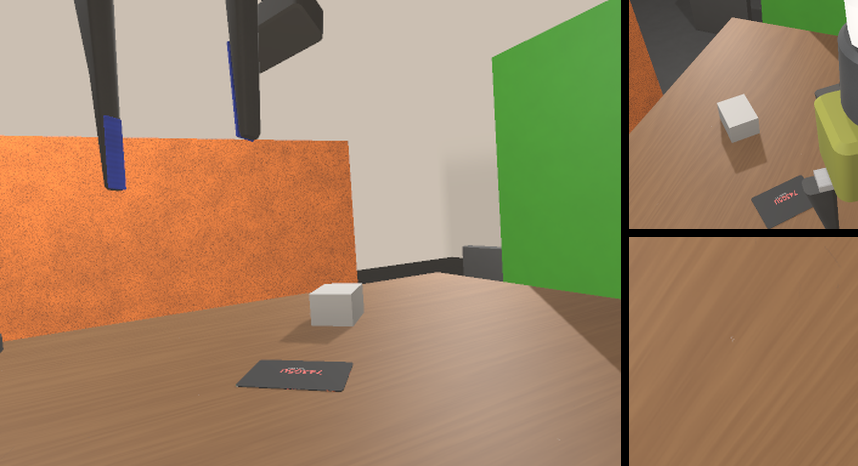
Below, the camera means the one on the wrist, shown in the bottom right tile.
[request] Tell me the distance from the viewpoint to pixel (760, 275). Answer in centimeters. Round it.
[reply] About 24 cm.
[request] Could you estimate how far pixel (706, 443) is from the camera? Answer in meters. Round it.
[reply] About 0.27 m.
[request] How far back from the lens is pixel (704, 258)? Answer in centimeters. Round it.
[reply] About 23 cm.
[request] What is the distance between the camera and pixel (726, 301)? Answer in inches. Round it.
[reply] About 10 in.
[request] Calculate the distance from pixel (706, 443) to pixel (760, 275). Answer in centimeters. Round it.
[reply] About 8 cm.
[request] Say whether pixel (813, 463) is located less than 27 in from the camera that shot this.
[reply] Yes.
